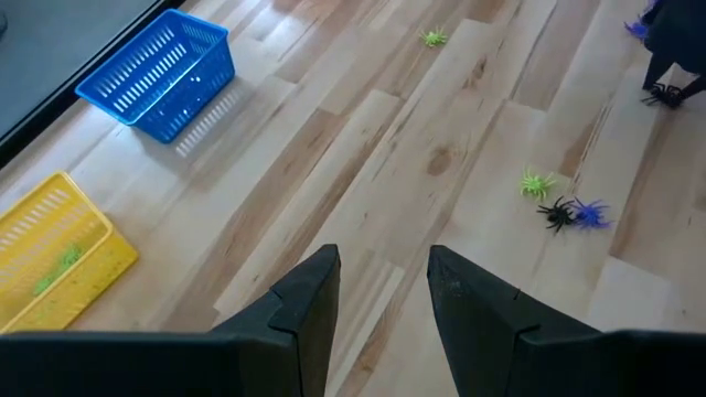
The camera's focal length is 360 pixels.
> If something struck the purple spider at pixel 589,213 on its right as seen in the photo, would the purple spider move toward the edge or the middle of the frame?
the middle
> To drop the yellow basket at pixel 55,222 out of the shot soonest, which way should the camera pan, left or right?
right
